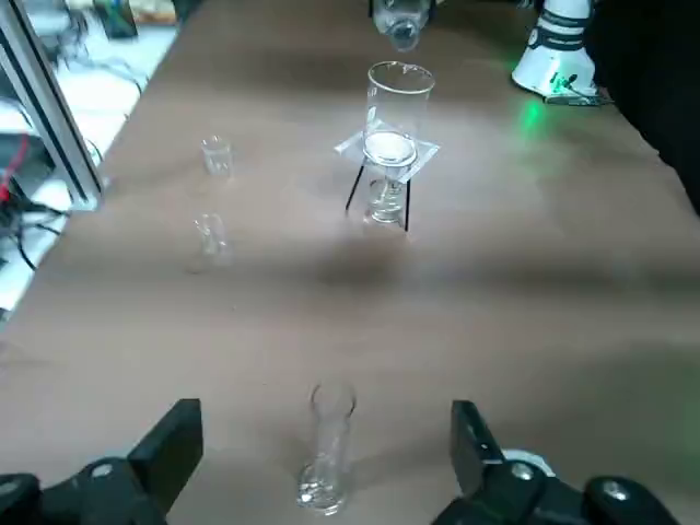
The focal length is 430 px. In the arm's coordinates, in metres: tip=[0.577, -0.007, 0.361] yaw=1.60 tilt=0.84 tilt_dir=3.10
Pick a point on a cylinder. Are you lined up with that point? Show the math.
Cylinder: pixel (328, 459)
Going straight down, the gripper lands: below the image
Offset right in the image: about 0.000 m
Offset up in the image: about 0.083 m
Image right, in the arm's axes = (cos(yaw), sin(yaw)) = (cos(1.60), sin(1.60)) = (-0.029, 1.000)
Image up, in the arm's axes = (-sin(yaw), cos(yaw)) = (-1.000, -0.029)
Move = offset right * image right + offset up * image up = 0.000 * (-0.029, 1.000) + 0.083 * (-1.000, -0.029) = (-0.083, -0.002) m
New position = tip + move = (0.577, -0.007) + (-0.083, -0.002) = (0.494, -0.009) m
Length of the move = sqrt((-0.083)^2 + (-0.002)^2) = 0.083 m
Lined up (within 0.02 m)? 0.083 >= 0.02, so no
